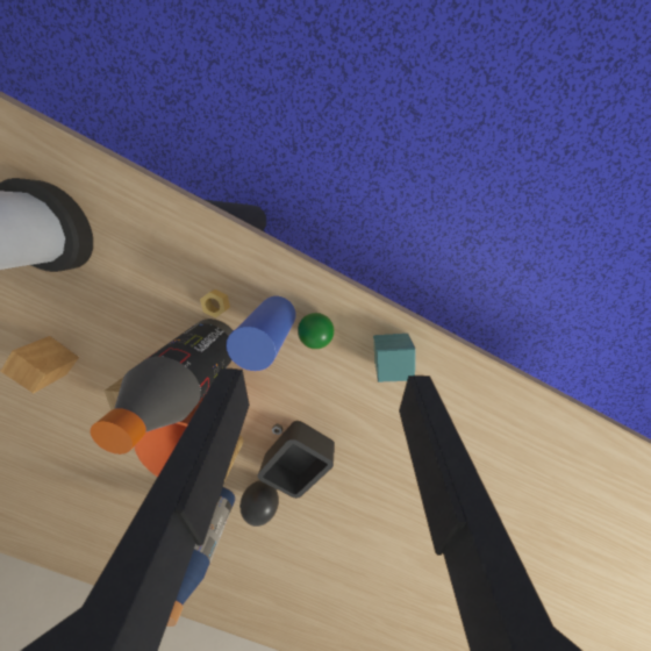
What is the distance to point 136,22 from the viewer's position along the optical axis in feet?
2.298

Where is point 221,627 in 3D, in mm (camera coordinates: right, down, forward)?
(-251, 727, 628)

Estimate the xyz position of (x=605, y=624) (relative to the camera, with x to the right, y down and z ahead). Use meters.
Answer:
(0.518, 0.554, 0.482)

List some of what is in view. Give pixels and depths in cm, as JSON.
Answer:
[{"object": "nut", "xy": [209, 306], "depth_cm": 29.4}, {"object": "cylinder", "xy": [262, 334], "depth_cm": 21.0}, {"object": "ball", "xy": [315, 330], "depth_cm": 26.0}, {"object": "tray", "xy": [295, 460], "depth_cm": 38.3}, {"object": "bottle", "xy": [164, 386], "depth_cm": 20.6}, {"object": "cube", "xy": [394, 357], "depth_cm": 26.3}]

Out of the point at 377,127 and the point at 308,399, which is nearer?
the point at 308,399

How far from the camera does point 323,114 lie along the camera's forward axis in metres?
0.742

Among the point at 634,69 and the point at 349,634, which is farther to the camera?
the point at 634,69

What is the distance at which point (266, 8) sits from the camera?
26.29 inches

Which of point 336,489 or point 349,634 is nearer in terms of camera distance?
point 336,489

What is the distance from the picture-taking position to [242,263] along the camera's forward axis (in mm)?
279

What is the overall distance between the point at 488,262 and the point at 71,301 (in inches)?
40.12

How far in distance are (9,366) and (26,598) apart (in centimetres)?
63.1

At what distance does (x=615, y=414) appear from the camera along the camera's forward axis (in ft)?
3.393

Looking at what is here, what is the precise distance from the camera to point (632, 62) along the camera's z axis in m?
0.647

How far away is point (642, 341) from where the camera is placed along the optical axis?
91.3cm

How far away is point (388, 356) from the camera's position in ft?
0.863

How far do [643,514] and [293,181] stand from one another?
1008mm

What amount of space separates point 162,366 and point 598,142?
1145 millimetres
